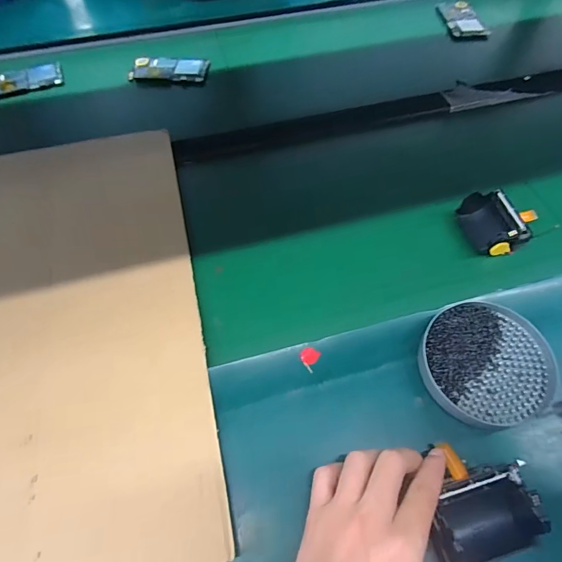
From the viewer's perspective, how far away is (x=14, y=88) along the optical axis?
1.995 ft

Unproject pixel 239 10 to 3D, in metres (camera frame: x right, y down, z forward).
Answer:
(-0.101, -0.653, 0.967)

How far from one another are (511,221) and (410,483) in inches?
12.14

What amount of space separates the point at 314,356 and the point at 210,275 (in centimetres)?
14.2

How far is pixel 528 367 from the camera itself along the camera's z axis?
351 mm

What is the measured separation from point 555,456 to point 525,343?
0.318 feet

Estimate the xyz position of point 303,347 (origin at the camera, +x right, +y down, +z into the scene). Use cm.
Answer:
(2.1, 6.4, 37.6)

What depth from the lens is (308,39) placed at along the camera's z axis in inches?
29.64

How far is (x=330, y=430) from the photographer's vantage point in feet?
1.125

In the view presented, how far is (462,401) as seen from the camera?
337 millimetres

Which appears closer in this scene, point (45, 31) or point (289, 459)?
point (289, 459)

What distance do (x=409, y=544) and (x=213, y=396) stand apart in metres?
0.188

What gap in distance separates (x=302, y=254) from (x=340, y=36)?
51.3 centimetres

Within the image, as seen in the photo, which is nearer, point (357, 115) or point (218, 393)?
point (218, 393)

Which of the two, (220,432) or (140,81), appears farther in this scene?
(140,81)

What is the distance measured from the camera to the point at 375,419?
0.347m

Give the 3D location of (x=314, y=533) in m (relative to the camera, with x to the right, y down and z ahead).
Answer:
(0.024, 0.178, 0.272)

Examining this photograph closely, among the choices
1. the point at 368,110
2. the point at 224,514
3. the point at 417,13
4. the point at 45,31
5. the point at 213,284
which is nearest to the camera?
the point at 224,514

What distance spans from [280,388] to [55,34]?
93.6cm

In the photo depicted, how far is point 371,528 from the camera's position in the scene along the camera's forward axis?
0.829ft

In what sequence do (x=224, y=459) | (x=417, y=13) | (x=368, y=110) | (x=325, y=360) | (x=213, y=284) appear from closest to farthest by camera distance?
(x=224, y=459) → (x=325, y=360) → (x=213, y=284) → (x=368, y=110) → (x=417, y=13)

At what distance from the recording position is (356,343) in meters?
0.380

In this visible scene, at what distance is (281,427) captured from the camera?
13.49 inches
